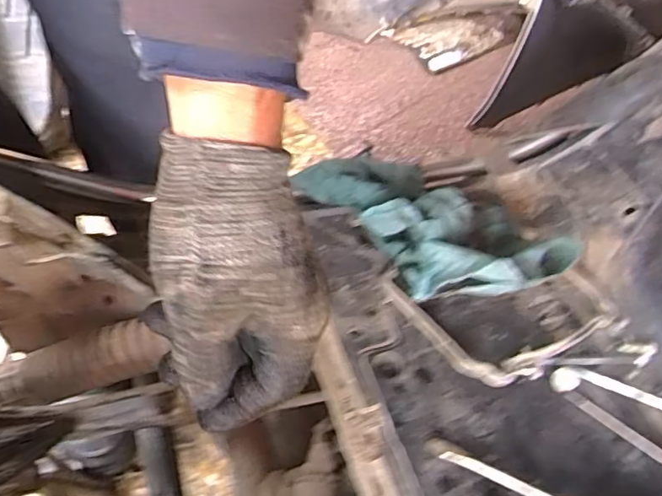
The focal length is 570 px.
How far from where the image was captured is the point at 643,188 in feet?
1.494

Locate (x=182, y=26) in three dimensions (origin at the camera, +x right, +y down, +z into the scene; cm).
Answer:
(-5.5, -8.2, 21.4)

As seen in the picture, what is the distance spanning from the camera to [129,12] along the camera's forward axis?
0.225 metres

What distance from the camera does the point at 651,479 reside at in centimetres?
34.0

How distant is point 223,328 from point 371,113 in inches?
32.96

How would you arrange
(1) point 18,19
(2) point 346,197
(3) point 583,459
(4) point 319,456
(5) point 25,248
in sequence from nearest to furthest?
(5) point 25,248, (3) point 583,459, (4) point 319,456, (2) point 346,197, (1) point 18,19

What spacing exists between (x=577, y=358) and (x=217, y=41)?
0.315 meters

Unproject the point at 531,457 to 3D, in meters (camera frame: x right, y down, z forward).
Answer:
(0.125, 0.130, 0.343)

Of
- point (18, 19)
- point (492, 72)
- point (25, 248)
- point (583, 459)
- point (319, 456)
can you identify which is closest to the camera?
point (25, 248)

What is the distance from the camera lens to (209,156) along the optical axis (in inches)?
8.48

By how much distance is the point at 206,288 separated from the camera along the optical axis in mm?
213

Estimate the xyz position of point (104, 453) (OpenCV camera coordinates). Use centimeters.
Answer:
(-24.9, 22.7, 63.2)

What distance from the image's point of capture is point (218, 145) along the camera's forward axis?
0.215 meters

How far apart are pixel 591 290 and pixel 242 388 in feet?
0.961

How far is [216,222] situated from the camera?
0.214 m

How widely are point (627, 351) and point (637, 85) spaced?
0.749 feet

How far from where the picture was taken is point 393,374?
1.233 ft

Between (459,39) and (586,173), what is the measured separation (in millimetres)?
700

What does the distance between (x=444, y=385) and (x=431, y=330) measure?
0.038 m

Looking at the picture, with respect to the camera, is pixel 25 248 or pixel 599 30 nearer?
pixel 25 248

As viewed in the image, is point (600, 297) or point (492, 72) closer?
point (600, 297)

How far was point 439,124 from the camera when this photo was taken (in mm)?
989

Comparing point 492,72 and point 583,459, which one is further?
point 492,72
